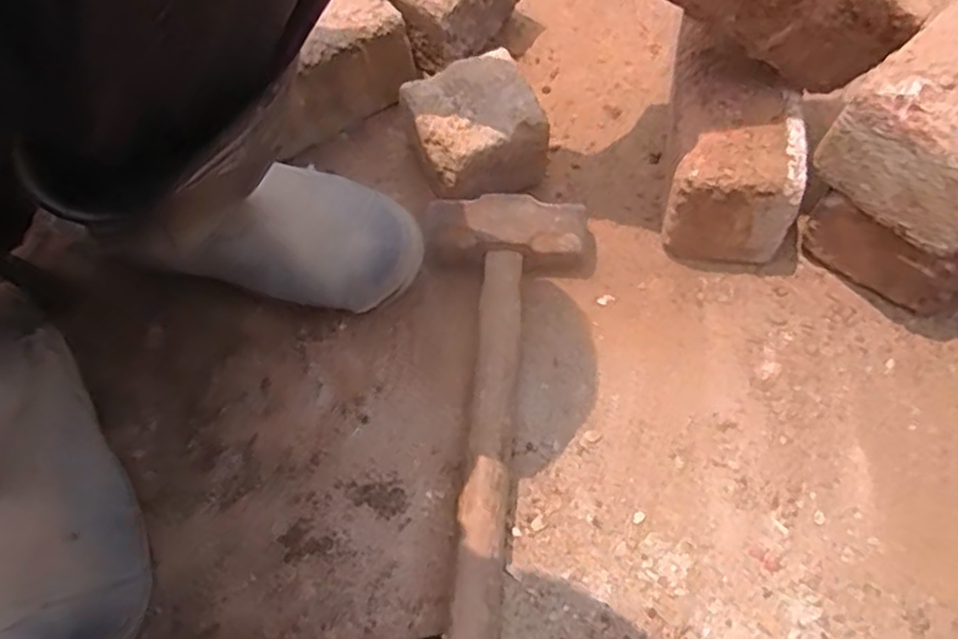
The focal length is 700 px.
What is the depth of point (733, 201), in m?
0.466
